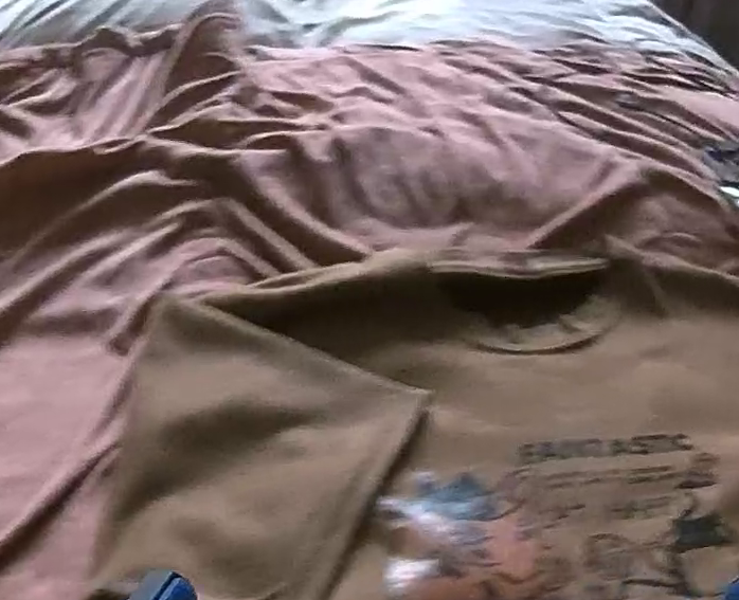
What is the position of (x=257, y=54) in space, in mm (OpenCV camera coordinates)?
(-138, -295, 738)

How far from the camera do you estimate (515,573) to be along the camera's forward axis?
0.300 m

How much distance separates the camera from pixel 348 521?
322 millimetres

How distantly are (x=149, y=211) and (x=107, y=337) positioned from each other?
0.124m

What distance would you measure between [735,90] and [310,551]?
34.04 inches

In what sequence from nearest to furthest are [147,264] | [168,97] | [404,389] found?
1. [404,389]
2. [147,264]
3. [168,97]

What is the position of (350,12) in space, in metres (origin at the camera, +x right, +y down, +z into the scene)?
(-0.037, -0.423, 0.894)

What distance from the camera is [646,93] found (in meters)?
0.715

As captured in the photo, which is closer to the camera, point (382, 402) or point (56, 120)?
point (382, 402)

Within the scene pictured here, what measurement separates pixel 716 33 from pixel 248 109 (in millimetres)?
1307

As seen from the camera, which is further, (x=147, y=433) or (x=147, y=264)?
(x=147, y=264)

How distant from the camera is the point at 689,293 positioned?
472 mm

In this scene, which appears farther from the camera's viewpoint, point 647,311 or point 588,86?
point 588,86

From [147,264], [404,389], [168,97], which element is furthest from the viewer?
[168,97]

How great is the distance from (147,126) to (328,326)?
31.9cm

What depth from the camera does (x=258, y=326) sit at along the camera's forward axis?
42.7 cm

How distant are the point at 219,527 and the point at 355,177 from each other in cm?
31.0

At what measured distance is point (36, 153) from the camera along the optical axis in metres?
0.501

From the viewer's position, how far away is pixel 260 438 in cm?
36.1

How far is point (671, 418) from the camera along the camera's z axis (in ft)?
1.248

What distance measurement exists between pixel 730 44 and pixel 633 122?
104.5cm

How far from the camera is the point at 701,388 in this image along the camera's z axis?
0.400m

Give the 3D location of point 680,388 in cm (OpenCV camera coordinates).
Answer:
(20.8, 5.7, 40.0)
